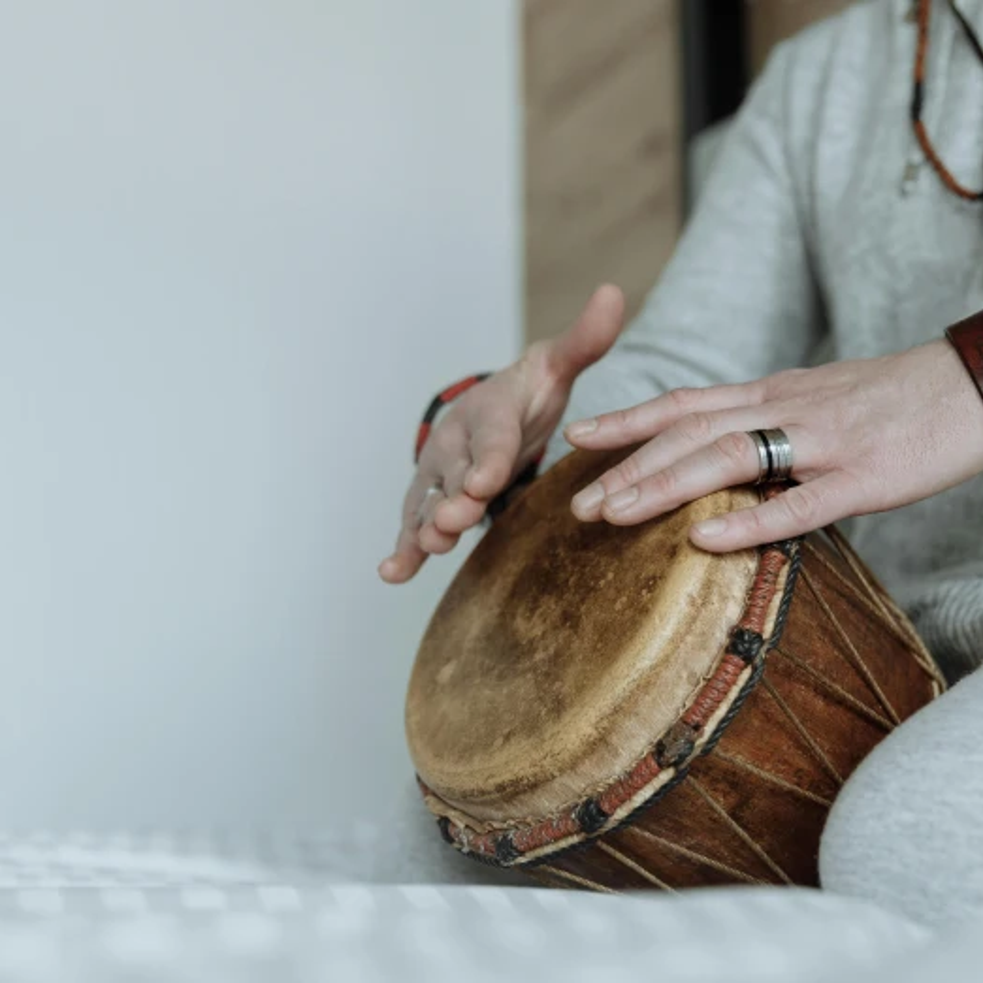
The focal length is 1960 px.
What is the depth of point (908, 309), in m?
1.064
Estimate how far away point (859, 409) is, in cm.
85.7
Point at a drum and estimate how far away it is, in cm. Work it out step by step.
Position in the image: (652, 693)
Endpoints: (407, 709), (938, 678)
Apparent size = √((938 - 407)² + (709 - 678)²) = 532 px
Physical size ≈ 23.1 cm
Distance = focal length · physical size / apparent size = 1960 · 23.1 / 532 = 85.1 cm
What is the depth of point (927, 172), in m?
1.065
